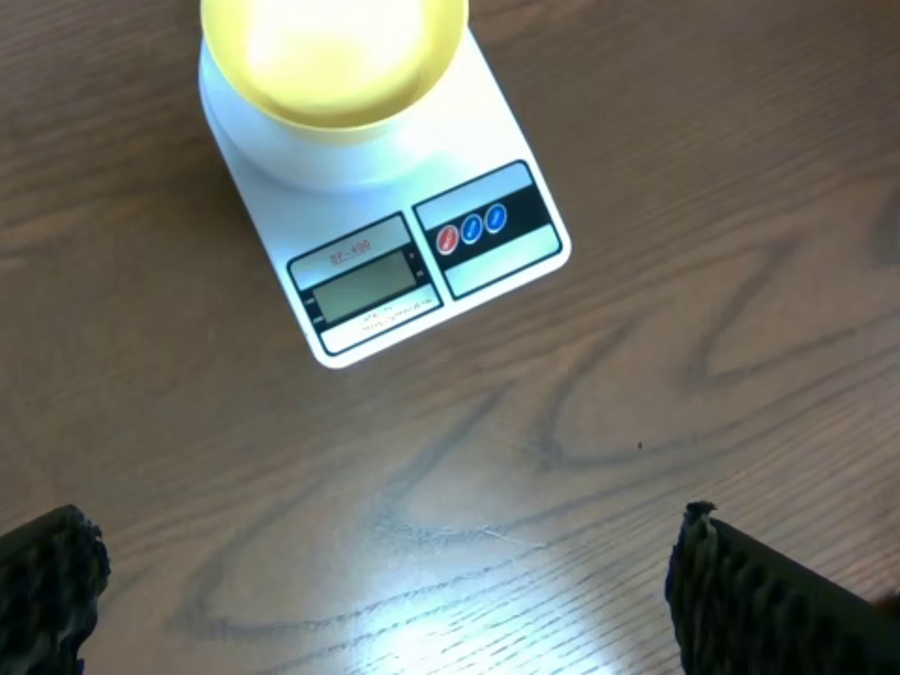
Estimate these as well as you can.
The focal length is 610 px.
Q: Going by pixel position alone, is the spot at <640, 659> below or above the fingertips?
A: Below
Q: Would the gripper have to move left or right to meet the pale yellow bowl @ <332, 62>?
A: Left
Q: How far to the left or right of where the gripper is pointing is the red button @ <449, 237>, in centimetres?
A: 3.0 cm right
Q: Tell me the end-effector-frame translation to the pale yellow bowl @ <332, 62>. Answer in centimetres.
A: 3.1 cm left / 6.2 cm up / 26.9 cm forward
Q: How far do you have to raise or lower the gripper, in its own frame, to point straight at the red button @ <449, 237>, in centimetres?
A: 2.4 cm down
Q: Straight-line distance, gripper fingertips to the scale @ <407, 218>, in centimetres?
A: 25.0 cm
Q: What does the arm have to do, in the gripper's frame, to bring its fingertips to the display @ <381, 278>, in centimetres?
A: 0.6 cm left / 4.2 cm down / 23.4 cm forward
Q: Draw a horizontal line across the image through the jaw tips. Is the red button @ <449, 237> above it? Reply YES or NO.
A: YES
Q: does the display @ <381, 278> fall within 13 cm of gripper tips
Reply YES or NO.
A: NO
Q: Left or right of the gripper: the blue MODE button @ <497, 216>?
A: Right
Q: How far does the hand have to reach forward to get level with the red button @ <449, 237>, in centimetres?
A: 24.7 cm
